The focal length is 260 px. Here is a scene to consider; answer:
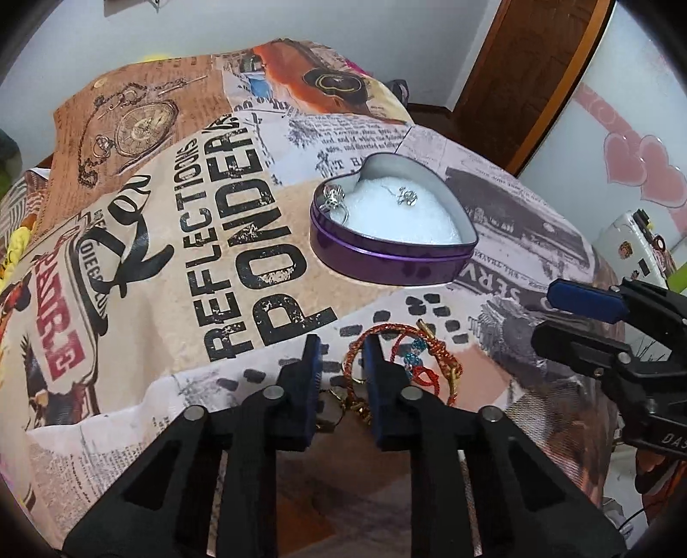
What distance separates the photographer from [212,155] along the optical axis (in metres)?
0.174

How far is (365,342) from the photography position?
117mm

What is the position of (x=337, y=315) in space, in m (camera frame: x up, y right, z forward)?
(-0.021, -0.004, 0.139)

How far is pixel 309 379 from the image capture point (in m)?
0.087

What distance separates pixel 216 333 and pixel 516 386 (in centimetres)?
15.9

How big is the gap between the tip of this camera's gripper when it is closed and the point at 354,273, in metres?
0.042

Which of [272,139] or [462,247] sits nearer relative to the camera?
[462,247]

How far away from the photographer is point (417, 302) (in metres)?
0.148

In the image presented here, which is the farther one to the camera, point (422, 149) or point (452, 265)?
point (422, 149)

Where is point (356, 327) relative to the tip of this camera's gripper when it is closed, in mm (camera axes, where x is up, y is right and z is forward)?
(8, 7, 6)

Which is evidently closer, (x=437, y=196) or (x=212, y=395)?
(x=212, y=395)

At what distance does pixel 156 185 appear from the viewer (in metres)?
0.166

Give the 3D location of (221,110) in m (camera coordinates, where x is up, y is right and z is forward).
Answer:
(0.246, -0.182, 0.302)

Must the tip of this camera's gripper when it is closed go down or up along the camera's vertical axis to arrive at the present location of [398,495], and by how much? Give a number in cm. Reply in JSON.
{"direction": "down", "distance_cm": 5.7}

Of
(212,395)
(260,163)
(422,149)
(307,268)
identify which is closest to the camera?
(212,395)

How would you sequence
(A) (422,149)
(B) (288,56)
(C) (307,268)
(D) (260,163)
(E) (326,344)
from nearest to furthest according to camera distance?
(E) (326,344) < (C) (307,268) < (D) (260,163) < (A) (422,149) < (B) (288,56)

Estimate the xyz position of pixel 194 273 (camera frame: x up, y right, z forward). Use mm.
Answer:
(2, -83, 130)

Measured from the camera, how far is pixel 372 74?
127.7cm

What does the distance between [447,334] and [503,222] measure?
12.7 cm

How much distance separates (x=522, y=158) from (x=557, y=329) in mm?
1181

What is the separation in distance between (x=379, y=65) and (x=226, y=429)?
1801mm

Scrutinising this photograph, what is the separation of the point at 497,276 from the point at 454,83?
86.09 inches

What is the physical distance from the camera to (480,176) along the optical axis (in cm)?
22.8

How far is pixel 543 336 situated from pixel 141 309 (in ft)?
0.663

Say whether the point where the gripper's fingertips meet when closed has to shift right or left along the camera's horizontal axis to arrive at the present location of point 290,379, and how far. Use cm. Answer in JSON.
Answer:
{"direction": "left", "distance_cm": 1.9}

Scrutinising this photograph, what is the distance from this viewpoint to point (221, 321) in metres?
0.120

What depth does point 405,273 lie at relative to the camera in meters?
0.143
